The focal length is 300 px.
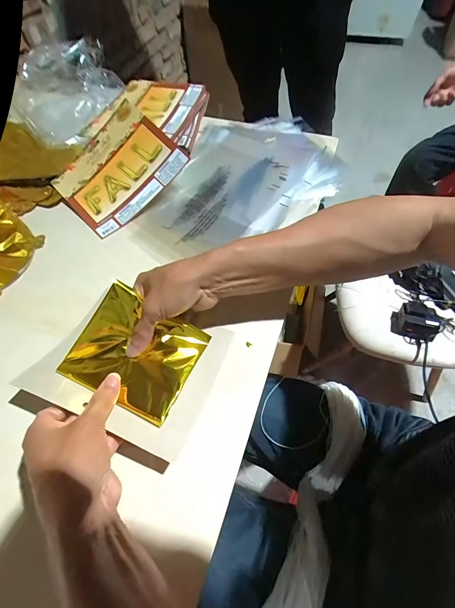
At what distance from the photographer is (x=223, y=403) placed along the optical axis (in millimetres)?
345

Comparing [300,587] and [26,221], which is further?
[26,221]

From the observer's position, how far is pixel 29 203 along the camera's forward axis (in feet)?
1.680

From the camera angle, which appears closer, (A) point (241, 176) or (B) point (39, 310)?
(B) point (39, 310)

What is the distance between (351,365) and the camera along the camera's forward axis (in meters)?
1.173

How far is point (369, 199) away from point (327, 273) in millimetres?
85

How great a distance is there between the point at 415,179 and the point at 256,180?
3.006 ft

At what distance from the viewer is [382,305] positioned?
2.550ft

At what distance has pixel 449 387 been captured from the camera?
1.106 meters

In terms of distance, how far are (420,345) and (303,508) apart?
45.7 cm

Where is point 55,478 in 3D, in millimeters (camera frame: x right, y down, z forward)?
(-124, 125, 216)

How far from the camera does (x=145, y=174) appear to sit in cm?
49.8

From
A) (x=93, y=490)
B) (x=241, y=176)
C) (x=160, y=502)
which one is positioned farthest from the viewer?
(x=241, y=176)

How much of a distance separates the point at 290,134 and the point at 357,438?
0.545 meters

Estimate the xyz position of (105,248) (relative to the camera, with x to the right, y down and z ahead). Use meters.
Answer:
(-0.189, -0.085, 0.468)

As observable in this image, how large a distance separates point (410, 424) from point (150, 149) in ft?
1.967

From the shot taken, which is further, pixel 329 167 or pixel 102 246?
pixel 329 167

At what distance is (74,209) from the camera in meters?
0.502

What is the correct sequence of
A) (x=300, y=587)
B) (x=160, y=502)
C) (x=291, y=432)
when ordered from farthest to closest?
(x=291, y=432), (x=300, y=587), (x=160, y=502)

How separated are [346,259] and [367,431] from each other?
0.898ft

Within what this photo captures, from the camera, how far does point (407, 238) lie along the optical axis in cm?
30.3

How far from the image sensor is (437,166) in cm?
105.3

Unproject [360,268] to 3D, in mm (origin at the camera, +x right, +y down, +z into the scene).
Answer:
(144, -38, 327)
